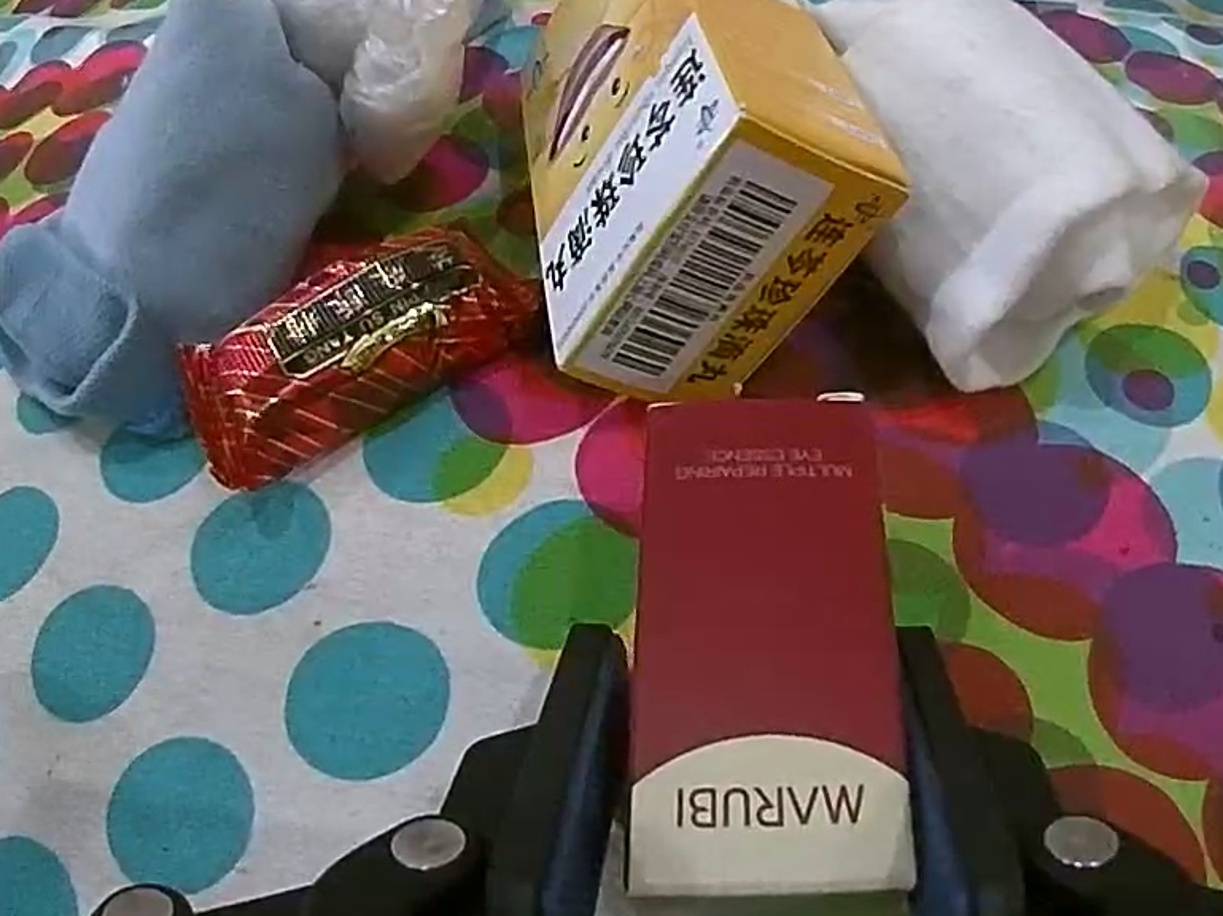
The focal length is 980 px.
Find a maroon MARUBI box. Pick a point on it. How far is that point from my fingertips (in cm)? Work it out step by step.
Where the fingertips would meet: at (751, 679), depth ≈ 12.9 cm
Maroon MARUBI box: at (764, 652), depth ≈ 10.1 cm
Forward = object depth - fingertip depth = 10.1 - 12.9 = -2.8 cm
Right of the fingertips ≈ 0.1 cm
Down from the fingertips ≈ -1.1 cm
Total distance = √(forward² + right² + down²) = √((-2.8)² + 0.1² + (-1.1)²) = 3.0 cm
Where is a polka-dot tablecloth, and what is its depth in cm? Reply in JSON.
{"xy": [0, 700], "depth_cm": 12.1}
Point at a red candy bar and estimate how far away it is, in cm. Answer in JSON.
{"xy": [358, 350], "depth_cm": 14.6}
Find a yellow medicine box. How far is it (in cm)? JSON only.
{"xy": [708, 175], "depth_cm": 12.2}
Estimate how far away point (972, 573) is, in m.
0.140
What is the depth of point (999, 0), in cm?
15.2
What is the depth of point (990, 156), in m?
0.138
